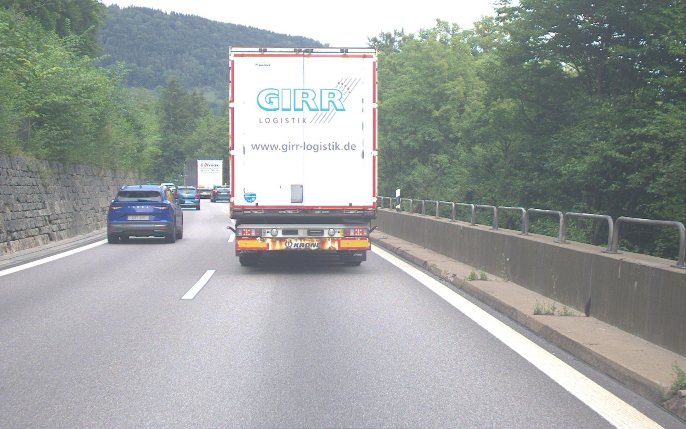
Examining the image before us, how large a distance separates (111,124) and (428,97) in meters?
24.2

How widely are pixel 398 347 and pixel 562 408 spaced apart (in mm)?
3421

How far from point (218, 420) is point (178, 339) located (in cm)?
423

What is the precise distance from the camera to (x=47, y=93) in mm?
34140

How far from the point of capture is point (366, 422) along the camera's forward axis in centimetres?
810

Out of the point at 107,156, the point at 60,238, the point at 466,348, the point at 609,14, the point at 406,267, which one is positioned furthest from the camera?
the point at 107,156

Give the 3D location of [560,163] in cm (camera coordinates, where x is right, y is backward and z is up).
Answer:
(701, -3915, 149)

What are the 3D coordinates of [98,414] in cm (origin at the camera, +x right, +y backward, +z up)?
(-164, -830, -138)

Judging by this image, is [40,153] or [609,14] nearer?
[40,153]

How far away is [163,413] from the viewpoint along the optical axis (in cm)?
838

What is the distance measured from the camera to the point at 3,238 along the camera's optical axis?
25412mm

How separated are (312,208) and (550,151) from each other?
20.6 meters

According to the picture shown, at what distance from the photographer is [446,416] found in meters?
8.37

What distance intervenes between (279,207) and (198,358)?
370 inches

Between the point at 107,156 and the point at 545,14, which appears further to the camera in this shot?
the point at 107,156

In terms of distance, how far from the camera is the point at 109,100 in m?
42.8

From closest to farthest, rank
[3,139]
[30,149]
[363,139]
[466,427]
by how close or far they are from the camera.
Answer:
1. [466,427]
2. [363,139]
3. [3,139]
4. [30,149]

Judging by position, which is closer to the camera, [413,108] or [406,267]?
[406,267]

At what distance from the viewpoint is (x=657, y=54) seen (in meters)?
29.6

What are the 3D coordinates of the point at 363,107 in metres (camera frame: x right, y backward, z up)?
(0.38, -20.40, 1.70)

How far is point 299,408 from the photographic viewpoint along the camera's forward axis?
8641 mm

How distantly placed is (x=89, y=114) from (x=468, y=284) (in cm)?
2156

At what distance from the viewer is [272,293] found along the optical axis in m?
18.0
